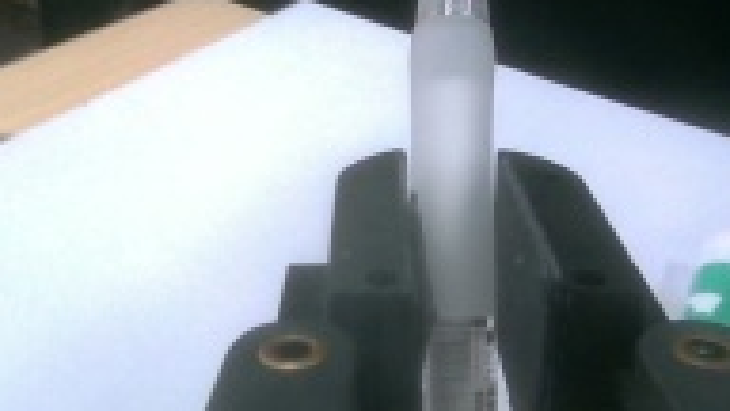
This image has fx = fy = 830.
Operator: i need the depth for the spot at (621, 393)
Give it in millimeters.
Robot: Measured from the camera, the spot at (621, 393) is 76 millimeters away.
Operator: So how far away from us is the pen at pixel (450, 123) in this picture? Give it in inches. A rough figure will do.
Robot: The pen at pixel (450, 123) appears at a camera distance of 4 inches.
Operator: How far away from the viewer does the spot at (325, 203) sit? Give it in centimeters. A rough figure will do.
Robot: The spot at (325, 203) appears at a camera distance of 39 centimeters.
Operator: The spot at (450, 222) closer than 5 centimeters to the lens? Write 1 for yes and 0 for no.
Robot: 0
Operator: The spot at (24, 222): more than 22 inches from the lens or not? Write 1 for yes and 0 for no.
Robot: 0
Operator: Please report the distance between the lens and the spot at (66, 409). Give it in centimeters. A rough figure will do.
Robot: The spot at (66, 409) is at a depth of 28 centimeters.
